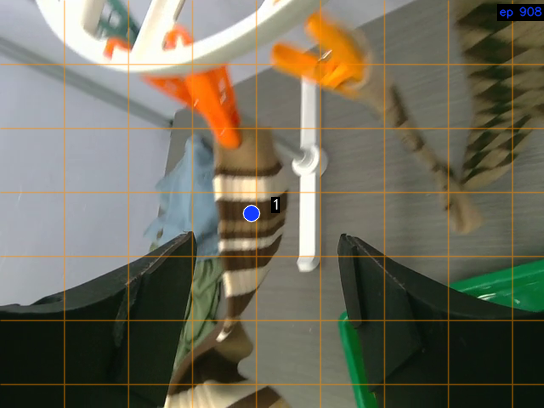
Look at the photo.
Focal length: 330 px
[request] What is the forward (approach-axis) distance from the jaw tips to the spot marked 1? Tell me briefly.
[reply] Approx. 0.049 m.
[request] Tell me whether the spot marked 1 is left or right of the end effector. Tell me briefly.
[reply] Looks like left.
